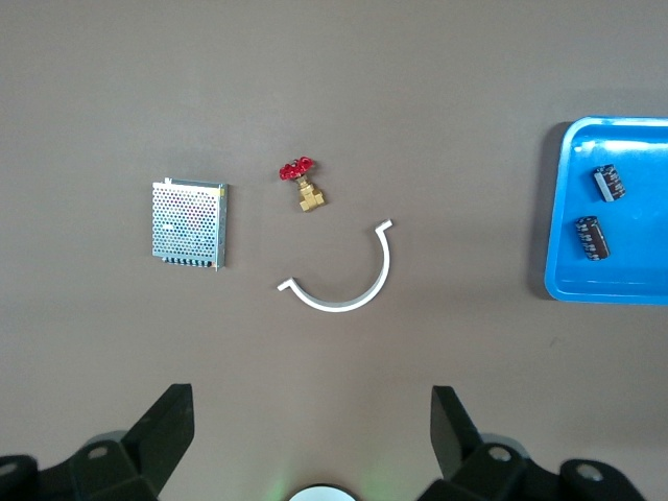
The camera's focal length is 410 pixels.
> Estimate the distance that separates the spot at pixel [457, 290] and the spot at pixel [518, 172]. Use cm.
Close to 19.8 cm.
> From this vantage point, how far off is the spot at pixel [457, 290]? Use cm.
63.2 cm from the camera.
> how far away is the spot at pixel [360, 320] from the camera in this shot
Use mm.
Close to 648 mm.
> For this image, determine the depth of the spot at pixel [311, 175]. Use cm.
The camera is 60.8 cm from the spot at pixel [311, 175].
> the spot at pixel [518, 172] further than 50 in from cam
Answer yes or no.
No.
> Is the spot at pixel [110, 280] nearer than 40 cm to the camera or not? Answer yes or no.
No.
